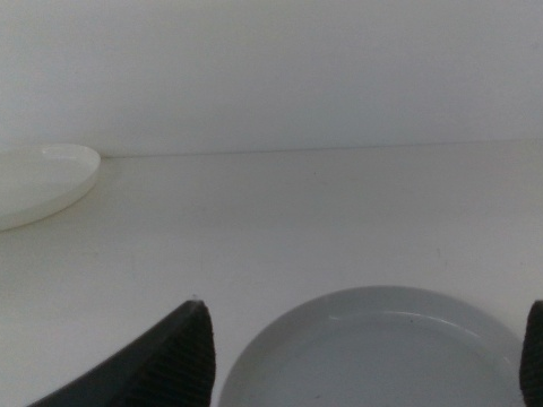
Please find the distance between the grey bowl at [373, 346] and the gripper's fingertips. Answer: Close to 23.5 centimeters.
